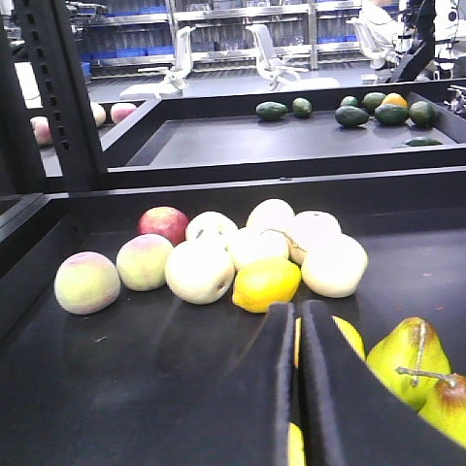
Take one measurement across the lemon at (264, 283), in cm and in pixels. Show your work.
Physical size ≈ 9.1 cm
Edge pixels: (232, 299), (299, 268)
Size in pixels = sqrt((299 - 232)^2 + (299 - 268)^2) = 74 px
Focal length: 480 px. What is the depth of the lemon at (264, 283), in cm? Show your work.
Depth = focal length * physical size / size in pixels = 480 * 9.1 / 74 = 59.0 cm
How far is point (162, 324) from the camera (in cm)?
59.4
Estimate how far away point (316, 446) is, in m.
0.082
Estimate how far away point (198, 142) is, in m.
1.335
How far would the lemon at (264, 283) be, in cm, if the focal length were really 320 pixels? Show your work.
Depth = focal length * physical size / size in pixels = 320 * 9.1 / 74 = 39.4 cm
